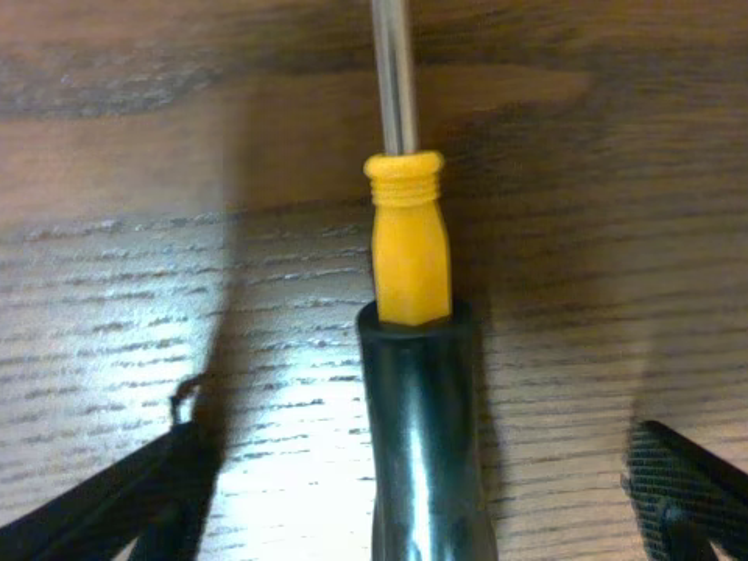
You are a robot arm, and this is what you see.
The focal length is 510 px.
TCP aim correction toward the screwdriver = Right: 0 cm; up: 3 cm
